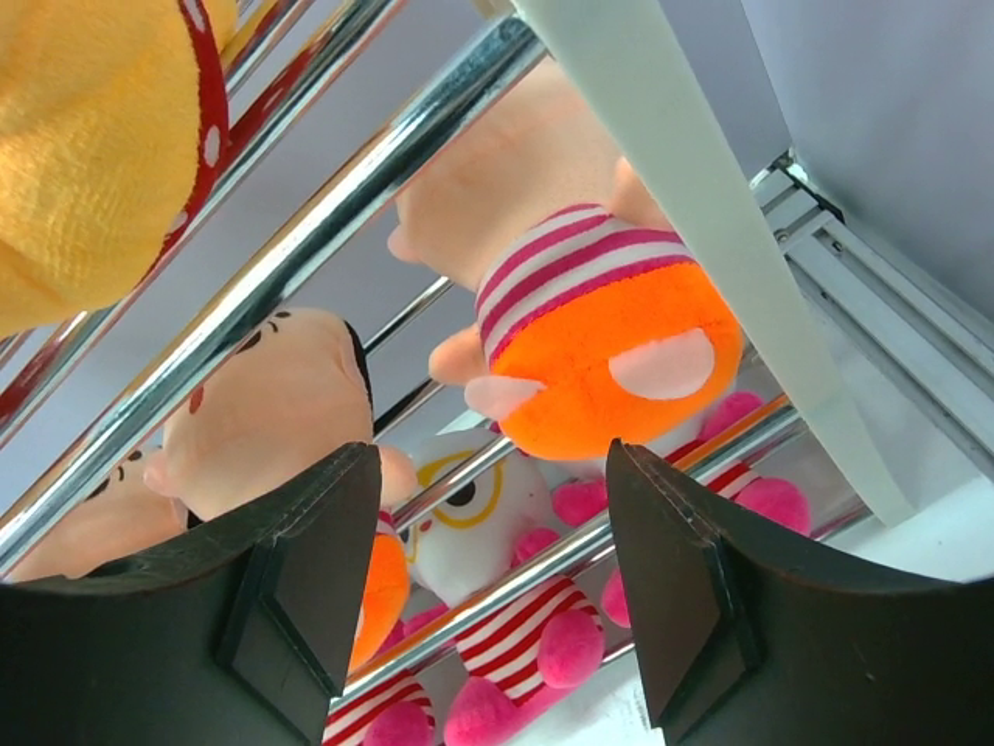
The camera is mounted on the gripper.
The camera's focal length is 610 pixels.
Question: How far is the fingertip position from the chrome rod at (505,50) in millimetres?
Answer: about 89 mm

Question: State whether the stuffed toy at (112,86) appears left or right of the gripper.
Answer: left

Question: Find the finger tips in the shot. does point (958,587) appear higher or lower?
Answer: lower

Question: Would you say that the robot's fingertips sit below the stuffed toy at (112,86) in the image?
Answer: yes

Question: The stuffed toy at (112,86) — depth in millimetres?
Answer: about 96 mm

